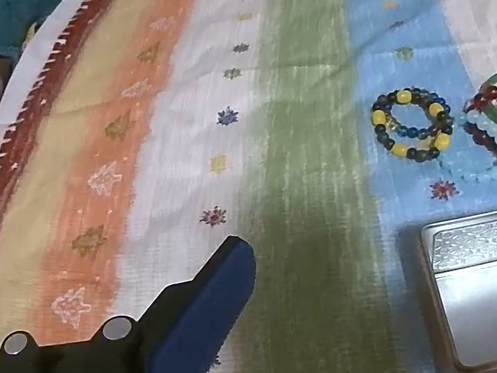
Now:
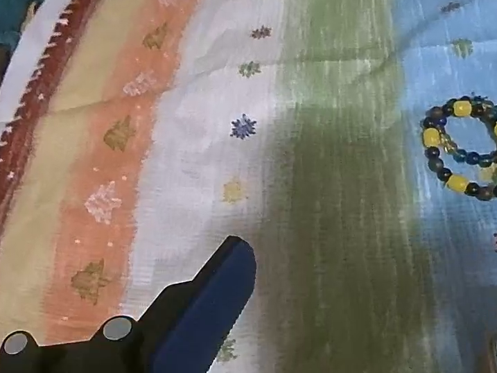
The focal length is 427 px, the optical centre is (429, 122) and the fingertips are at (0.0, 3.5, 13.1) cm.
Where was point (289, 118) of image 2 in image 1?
[264, 109]
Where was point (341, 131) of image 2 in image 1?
[307, 117]
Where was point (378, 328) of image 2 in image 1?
[335, 256]
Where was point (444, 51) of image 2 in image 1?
[390, 56]
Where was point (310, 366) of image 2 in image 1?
[278, 290]
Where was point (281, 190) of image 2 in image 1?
[258, 160]
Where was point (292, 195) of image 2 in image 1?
[266, 163]
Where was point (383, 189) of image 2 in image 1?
[340, 156]
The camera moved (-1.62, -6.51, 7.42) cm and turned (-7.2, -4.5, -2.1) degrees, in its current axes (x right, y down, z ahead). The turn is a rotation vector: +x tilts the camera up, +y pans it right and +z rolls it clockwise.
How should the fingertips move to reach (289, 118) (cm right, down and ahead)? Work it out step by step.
Match in image 1: (264, 109)
Lens distortion: small
With the camera's turn undone = (264, 109) rotated by (7.2, 4.5, 2.1) degrees = (301, 50)
Parallax in y = 50 − 118 = -68 px
Pixels from centre = 50 − 122 = -72 px
Depth = (focal length × move down − pixels from centre × move ahead) ÷ parallax = (427 × (-6.51) − (-72) × 7.42) ÷ (-68) = (-2779.77 − (-534.24)) ÷ (-68) = -2245.53 ÷ (-68) = 33.0 cm
Right of the camera ≈ -11.3 cm
Down from the camera ≈ -0.4 cm
From the fingertips = (right, down, depth) − fingertips = (-11.3, -0.4, 33.0) − (0.0, 3.5, 13.1) = (-11.3, -3.9, 19.9) cm
If I closed now, would that point be between the fingertips? no
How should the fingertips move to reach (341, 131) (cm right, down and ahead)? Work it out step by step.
Match in image 1: (307, 117)
Lens distortion: small
With the camera's turn undone = (307, 117) rotated by (7.2, 4.5, 2.1) degrees = (343, 60)
Parallax in y = 60 − 131 = -71 px
Pixels from centre = 60 − 122 = -62 px
Depth = (focal length × move down − pixels from centre × move ahead) ÷ parallax = (427 × (-6.51) − (-62) × 7.42) ÷ (-71) = (-2779.77 − (-460.04)) ÷ (-71) = -2319.73 ÷ (-71) = 32.7 cm
Right of the camera = (x − centre x) × depth ÷ focal length = (341 − 429) × 32.7 ÷ 427 = -6.7 cm
Down from the camera = (y − centre y) × depth ÷ focal length = (131 − 122) × 32.7 ÷ 427 = 0.7 cm
From the fingertips = (right, down, depth) − fingertips = (-6.7, 0.7, 32.7) − (0.0, 3.5, 13.1) = (-6.7, -2.8, 19.6) cm
If I closed now, would that point be between the fingertips? no
